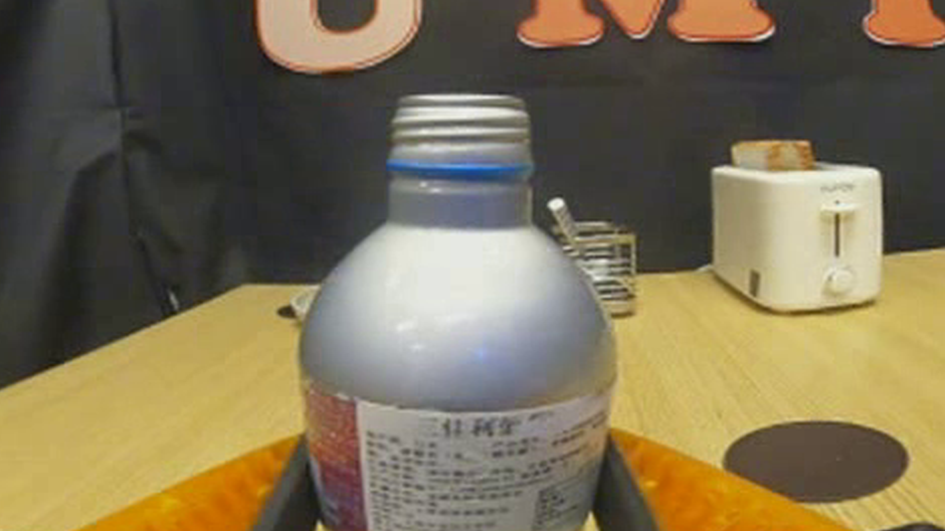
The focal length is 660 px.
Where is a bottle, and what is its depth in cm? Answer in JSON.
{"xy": [459, 330], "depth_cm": 10.7}
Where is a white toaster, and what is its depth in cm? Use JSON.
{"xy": [797, 220], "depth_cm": 51.2}
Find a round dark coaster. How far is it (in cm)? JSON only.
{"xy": [861, 465], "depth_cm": 24.8}
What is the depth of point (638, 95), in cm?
89.8
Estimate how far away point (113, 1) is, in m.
1.060
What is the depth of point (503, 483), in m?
0.109
